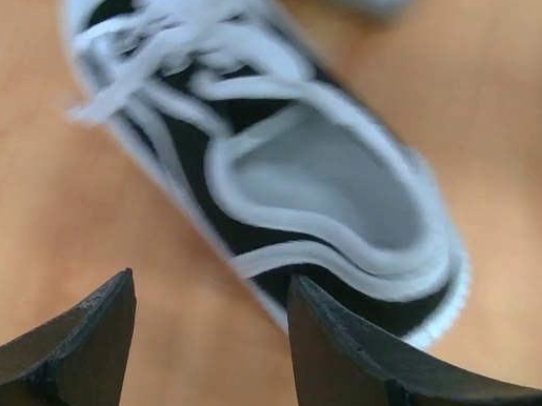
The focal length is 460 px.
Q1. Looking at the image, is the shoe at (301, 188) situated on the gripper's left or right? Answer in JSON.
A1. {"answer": "right"}

